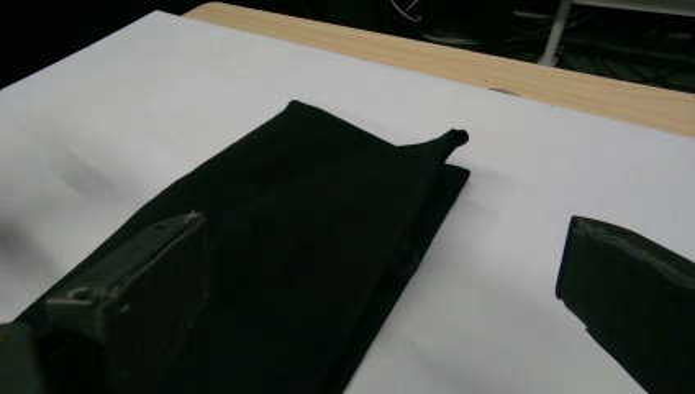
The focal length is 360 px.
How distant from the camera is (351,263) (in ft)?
0.70

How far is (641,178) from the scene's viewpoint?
0.25 meters

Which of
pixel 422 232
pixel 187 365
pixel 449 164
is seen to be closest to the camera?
pixel 187 365

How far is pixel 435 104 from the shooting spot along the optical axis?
332 millimetres

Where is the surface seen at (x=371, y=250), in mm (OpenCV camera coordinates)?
(14, 31, 207)

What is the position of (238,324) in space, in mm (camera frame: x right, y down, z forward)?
(-65, 76, 213)

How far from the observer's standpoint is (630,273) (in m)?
0.07

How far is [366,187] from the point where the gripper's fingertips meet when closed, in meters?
0.12

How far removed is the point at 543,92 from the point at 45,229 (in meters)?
0.47

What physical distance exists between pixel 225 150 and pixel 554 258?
0.26 m

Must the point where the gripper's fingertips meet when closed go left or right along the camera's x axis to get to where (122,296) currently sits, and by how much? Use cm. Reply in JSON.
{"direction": "left", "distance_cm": 4.5}

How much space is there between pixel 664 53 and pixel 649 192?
1.70 m

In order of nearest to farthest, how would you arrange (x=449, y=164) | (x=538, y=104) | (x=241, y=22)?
(x=449, y=164) < (x=538, y=104) < (x=241, y=22)

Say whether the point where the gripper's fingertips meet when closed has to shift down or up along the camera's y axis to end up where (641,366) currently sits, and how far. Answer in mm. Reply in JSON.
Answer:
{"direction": "down", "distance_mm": 27}

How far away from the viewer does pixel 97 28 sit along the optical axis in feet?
2.06

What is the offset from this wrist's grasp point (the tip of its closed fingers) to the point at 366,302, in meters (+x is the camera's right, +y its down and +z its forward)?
(0.002, 0.053, 0.087)

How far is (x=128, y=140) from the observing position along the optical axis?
357 mm

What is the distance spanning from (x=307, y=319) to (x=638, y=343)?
167 mm

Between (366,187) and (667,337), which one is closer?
(667,337)

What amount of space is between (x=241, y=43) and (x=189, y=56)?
0.07 m

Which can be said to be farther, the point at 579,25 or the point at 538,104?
the point at 579,25

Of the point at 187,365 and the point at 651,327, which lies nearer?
the point at 651,327

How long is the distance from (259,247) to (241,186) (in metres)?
0.06

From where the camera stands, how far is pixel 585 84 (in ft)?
1.17

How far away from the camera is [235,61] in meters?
0.43

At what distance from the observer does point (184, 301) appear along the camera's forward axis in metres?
0.07

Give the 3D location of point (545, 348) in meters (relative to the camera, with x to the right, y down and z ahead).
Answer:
(0.104, 0.080, 0.186)
